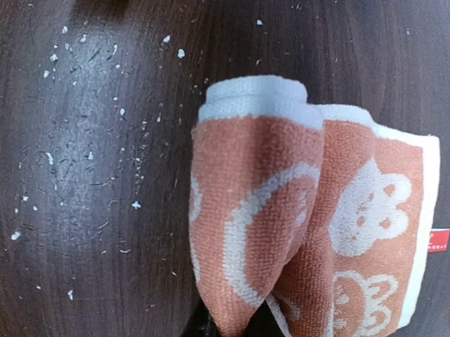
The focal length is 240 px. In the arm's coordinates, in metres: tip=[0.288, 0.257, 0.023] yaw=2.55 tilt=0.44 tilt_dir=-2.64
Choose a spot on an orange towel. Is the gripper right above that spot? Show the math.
Orange towel: at (269, 175)
Spot straight below the gripper: (226, 280)
Error right in the image ≈ 0.003 m
Error up in the image ≈ 0.053 m
Image right, in the arm's axes = (cos(yaw), sin(yaw)) = (cos(2.55), sin(2.55)) = (-0.830, 0.558)
Image up, in the arm's axes = (-sin(yaw), cos(yaw)) = (-0.558, -0.830)
Move = error right * image right + error up * image up = 0.003 * (-0.830, 0.558) + 0.053 * (-0.558, -0.830) = (-0.032, -0.042) m
Target = tip + move = (0.288, 0.257) + (-0.032, -0.042) = (0.256, 0.215) m
Length of the move = sqrt((-0.032)^2 + (-0.042)^2) = 0.053 m
Lined up (within 0.02 m)? 0.053 >= 0.02, so no
